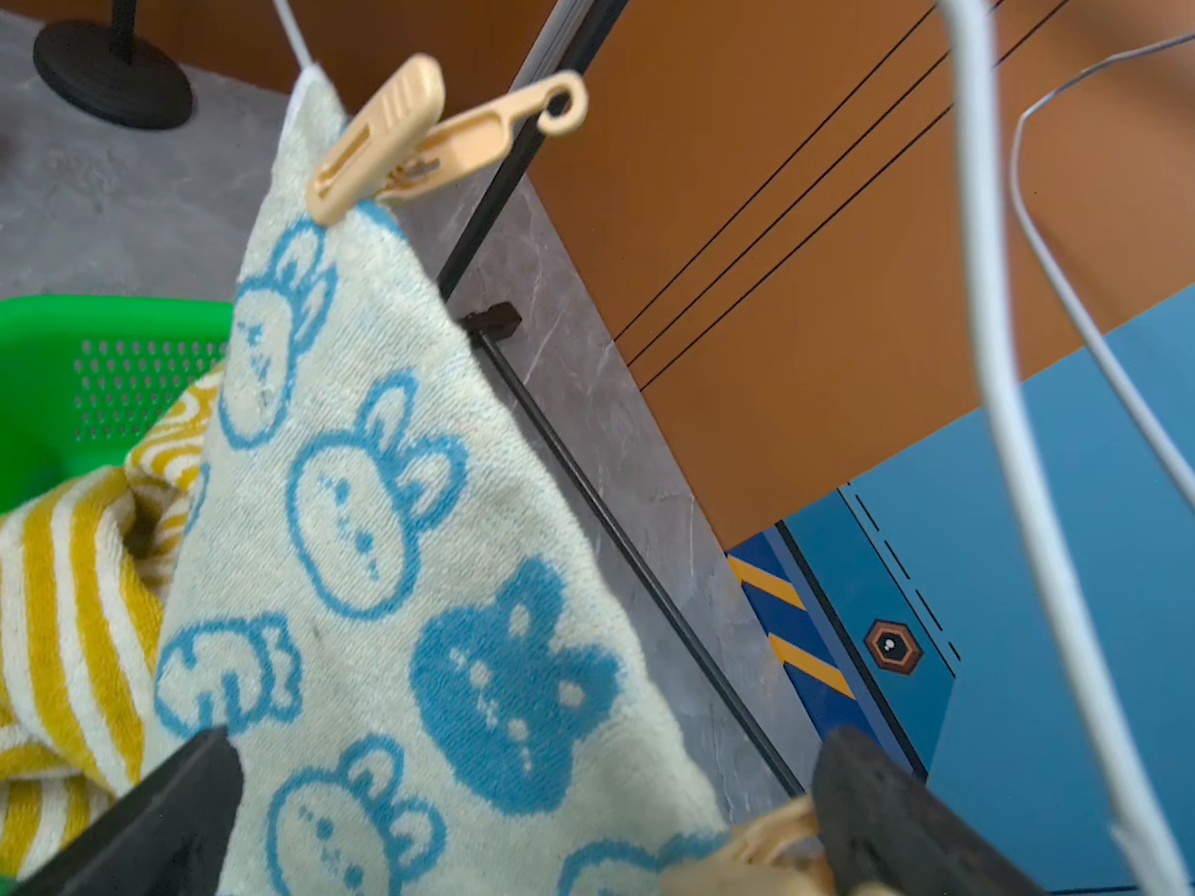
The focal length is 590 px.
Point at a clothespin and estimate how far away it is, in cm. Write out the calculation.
Position in the image: (396, 158)
Endpoints: (408, 59), (459, 178)
Apparent size = √((459 - 408)² + (178 - 59)²) = 129 px
True size ≈ 2.9 cm
Depth = focal length × true size / apparent size = 590 × 2.9 / 129 = 13.3 cm
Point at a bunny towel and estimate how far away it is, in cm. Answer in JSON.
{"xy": [401, 639], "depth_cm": 16.1}
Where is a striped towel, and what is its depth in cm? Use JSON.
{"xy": [26, 613], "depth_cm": 20.1}
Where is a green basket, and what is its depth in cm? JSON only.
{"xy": [20, 400], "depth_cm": 29.8}
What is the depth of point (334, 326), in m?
0.161
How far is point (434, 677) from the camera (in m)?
0.157
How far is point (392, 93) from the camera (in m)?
0.136
